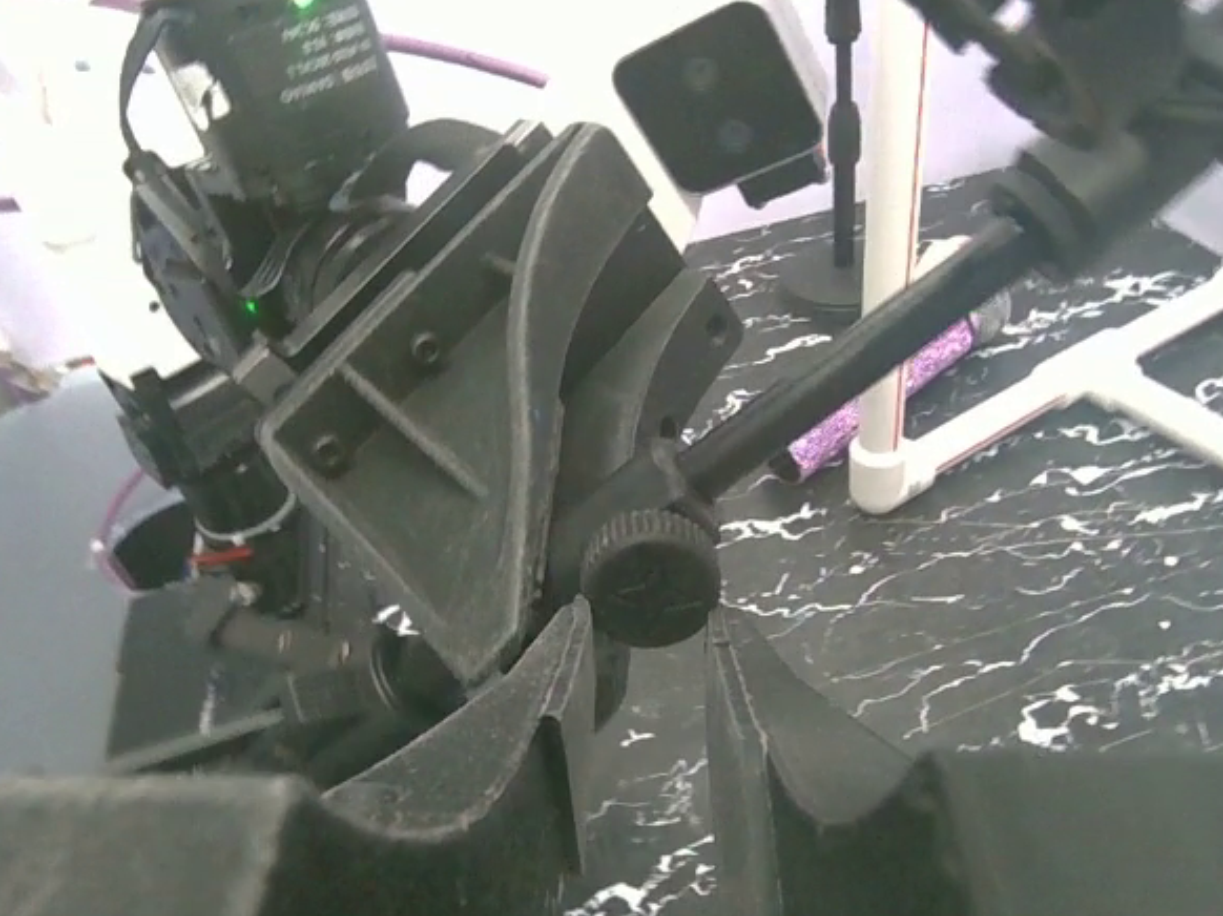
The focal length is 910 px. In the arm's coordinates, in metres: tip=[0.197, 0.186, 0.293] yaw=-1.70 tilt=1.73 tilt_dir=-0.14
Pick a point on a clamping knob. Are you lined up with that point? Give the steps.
Clamping knob: pixel (650, 576)
Going straight down, the gripper lands at: (652, 619)
Error right in the image ≈ 0.000 m
Error up in the image ≈ 0.003 m
Image right, in the arm's axes = (cos(yaw), sin(yaw)) = (cos(-1.70), sin(-1.70)) = (-0.129, -0.992)
Image up, in the arm's axes = (-sin(yaw), cos(yaw)) = (0.992, -0.129)
Move = error right · image right + error up · image up = 0.000 · (-0.129, -0.992) + 0.003 · (0.992, -0.129) = (0.003, 0.000) m
New position = tip + move = (0.197, 0.186) + (0.003, 0.000) = (0.200, 0.186) m
Distance to move = √(0.003² + 0.000²) = 0.003 m
Lined up (within 0.02 m)? 0.003 < 0.02, so yes
